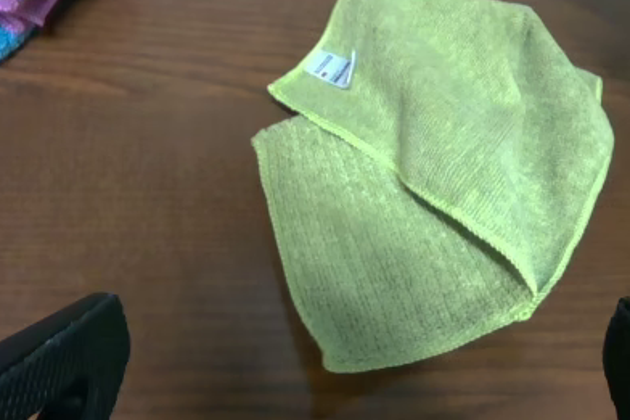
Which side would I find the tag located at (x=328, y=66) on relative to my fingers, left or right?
left

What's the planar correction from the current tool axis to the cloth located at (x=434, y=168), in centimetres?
right by 3.8 cm, down by 6.2 cm

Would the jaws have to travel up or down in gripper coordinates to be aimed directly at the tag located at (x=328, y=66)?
down

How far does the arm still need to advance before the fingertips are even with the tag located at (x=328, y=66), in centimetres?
24.5 cm

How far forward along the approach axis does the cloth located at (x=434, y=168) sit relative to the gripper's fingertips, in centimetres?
16.8 cm

